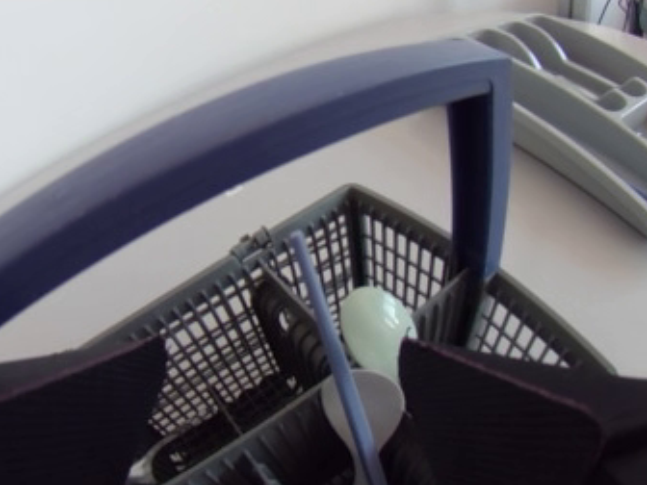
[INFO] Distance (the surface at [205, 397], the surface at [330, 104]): 18.0 cm
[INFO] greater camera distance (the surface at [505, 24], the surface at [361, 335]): The surface at [505, 24]
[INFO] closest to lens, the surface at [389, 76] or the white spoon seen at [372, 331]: The surface at [389, 76]
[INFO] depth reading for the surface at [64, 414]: 5.6 cm
